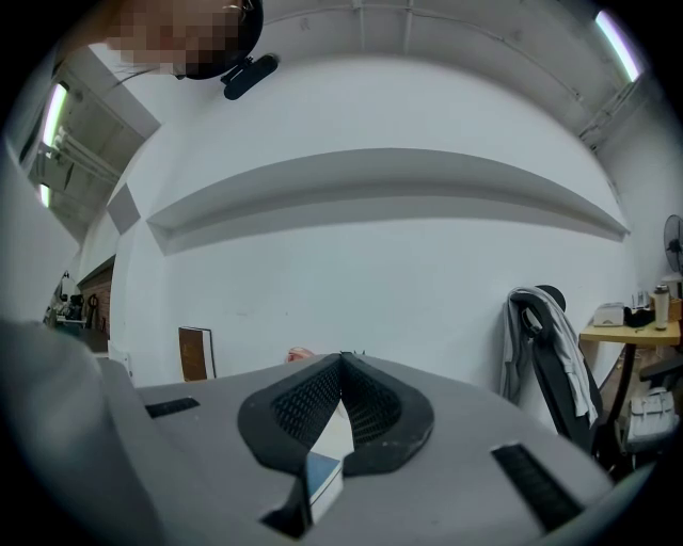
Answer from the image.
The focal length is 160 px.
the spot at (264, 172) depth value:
16.6 inches.
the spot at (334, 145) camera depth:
15.3 inches.
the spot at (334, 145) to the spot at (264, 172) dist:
9.0 inches.
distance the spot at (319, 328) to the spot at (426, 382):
16.7 inches.
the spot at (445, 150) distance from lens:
14.2 inches.
